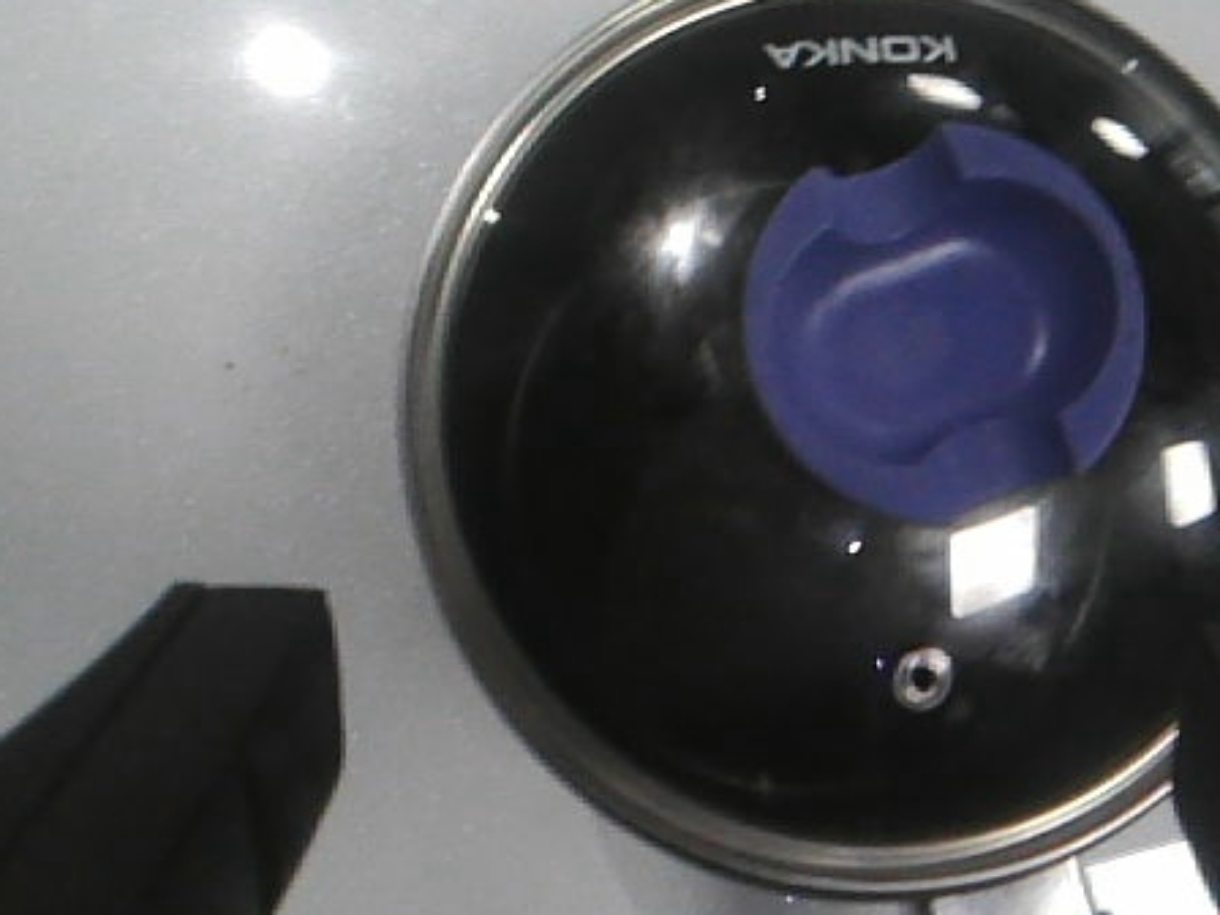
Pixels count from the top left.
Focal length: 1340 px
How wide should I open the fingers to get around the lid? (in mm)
149
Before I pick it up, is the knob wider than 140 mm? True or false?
False.
